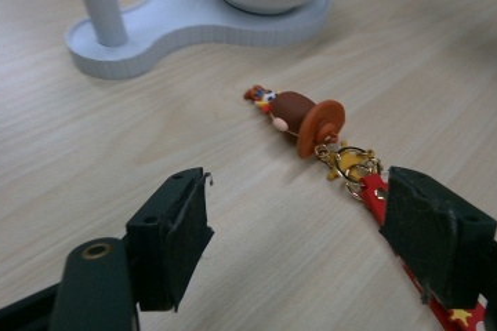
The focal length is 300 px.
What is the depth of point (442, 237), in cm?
7.1
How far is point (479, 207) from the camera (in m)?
0.190
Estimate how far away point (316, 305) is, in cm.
13.9
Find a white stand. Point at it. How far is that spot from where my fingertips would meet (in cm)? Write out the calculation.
Where the fingertips would meet: pixel (300, 182), depth ≈ 11.2 cm
White stand: pixel (118, 46), depth ≈ 20.3 cm
Forward = object depth - fingertip depth = 20.3 - 11.2 = 9.1 cm
Right of the fingertips ≈ -11.6 cm
Down from the fingertips ≈ -8.8 cm
Distance = sqrt(forward^2 + right^2 + down^2) = sqrt(9.1^2 + (-11.6)^2 + (-8.8)^2) = 17.2 cm
